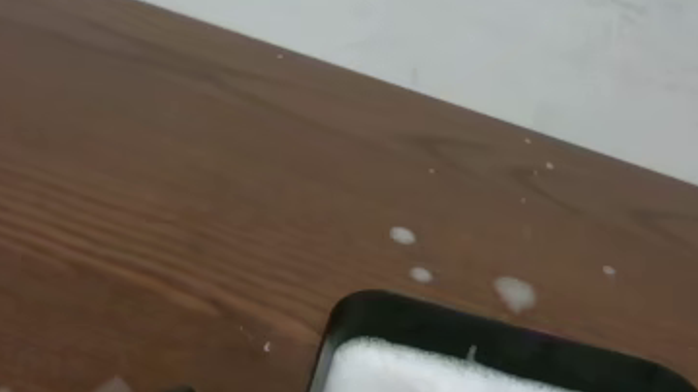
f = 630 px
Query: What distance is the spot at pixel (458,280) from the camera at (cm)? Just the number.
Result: 38.6
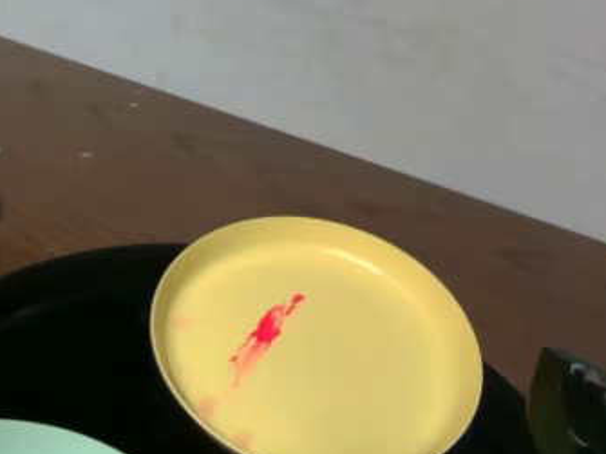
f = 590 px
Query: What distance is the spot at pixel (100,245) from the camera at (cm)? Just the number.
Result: 40.3
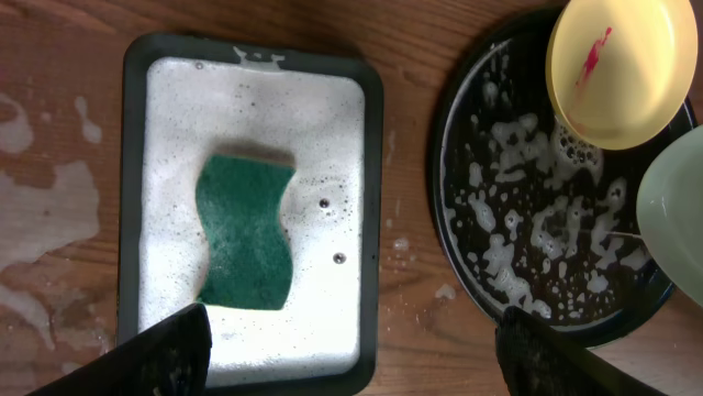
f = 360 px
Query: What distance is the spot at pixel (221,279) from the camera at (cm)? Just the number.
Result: 26.7
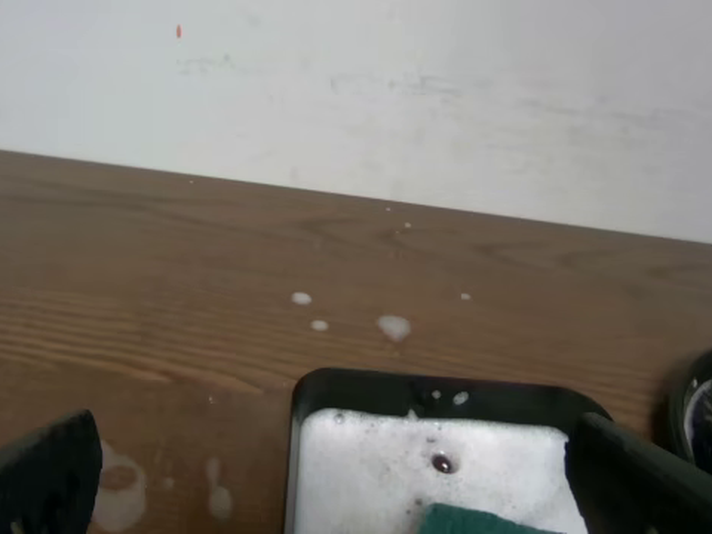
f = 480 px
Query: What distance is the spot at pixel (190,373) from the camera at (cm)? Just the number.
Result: 31.8
